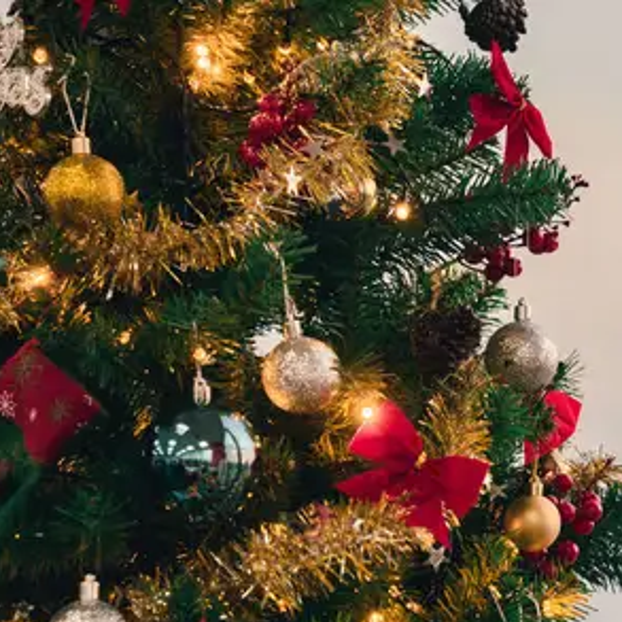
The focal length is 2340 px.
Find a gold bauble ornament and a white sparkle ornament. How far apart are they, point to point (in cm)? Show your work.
Gold bauble ornament: at (83, 187), depth ≈ 172.4 cm
White sparkle ornament: at (300, 368), depth ≈ 173.6 cm
Gap in the image plane ≈ 20.7 cm
Depth gap = 173.6 − 172.4 = 1.2 cm
Distance = √(gap in the image plane² + depth gap²) = √(20.7² + 1.2²) = 20.7 cm
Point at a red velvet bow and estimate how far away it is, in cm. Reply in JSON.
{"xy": [412, 474], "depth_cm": 178.4}
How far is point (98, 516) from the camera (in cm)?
172.3
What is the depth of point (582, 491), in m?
2.086
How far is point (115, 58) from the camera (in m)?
1.857
